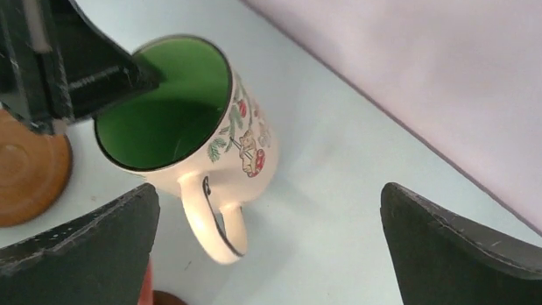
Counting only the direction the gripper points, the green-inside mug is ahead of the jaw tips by 128 mm.
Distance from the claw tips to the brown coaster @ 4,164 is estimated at 297 mm.
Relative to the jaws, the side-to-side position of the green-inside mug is 70 mm to the left.
